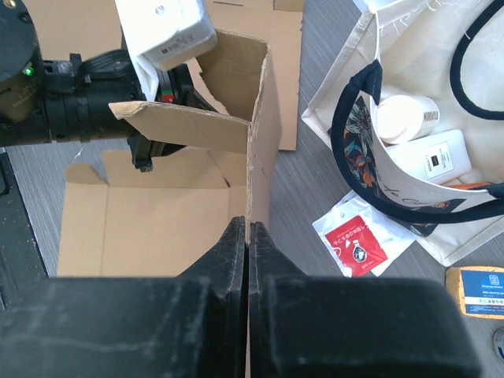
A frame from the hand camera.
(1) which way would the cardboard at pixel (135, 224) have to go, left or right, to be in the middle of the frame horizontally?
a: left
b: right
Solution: b
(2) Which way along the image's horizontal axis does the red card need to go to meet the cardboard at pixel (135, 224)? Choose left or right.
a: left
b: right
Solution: a
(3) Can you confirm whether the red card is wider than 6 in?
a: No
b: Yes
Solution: a
